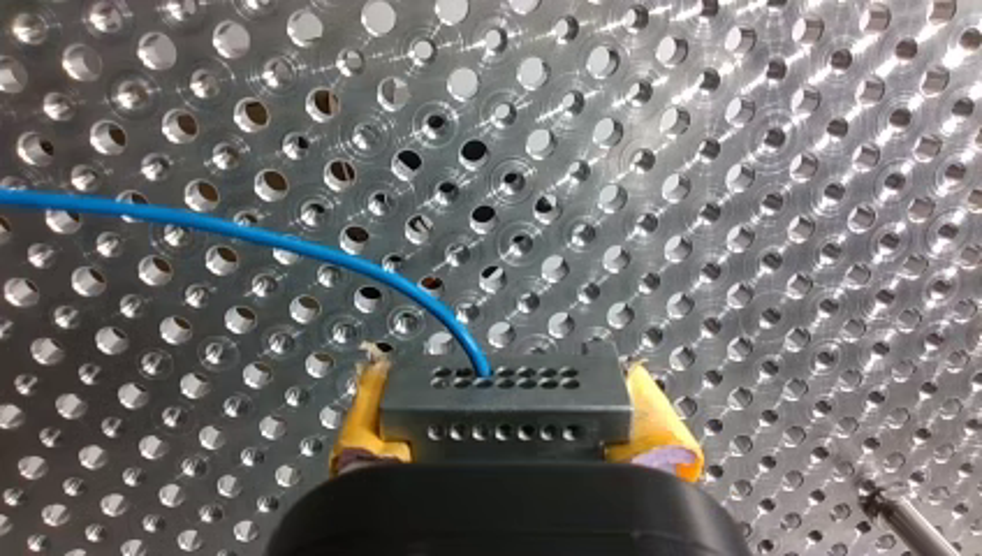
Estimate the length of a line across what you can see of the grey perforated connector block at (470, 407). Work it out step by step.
True span ≈ 4.2 cm
Endpoints: (383, 407), (631, 407)
Apparent span = 631 - 383 = 248 px
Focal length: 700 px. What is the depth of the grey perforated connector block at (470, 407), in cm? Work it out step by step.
Depth = focal length · true span / apparent span = 700 · 4.2 / 248 = 11.9 cm
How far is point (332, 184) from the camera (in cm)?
20.5
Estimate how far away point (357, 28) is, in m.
0.190
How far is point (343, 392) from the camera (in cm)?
23.2
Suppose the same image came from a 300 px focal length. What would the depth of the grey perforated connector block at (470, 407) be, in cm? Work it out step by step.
Depth = focal length · true span / apparent span = 300 · 4.2 / 248 = 5.1 cm
